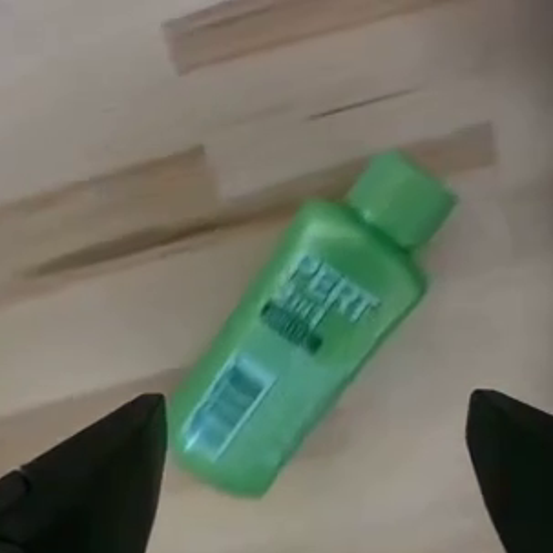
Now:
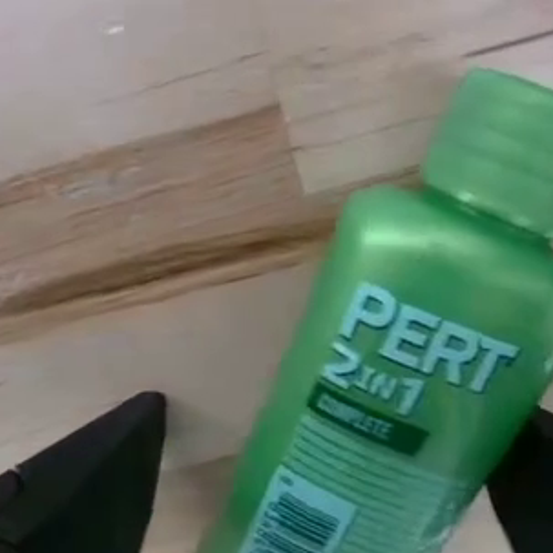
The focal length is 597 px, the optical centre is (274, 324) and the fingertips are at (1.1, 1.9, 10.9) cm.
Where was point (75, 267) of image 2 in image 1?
[79, 246]
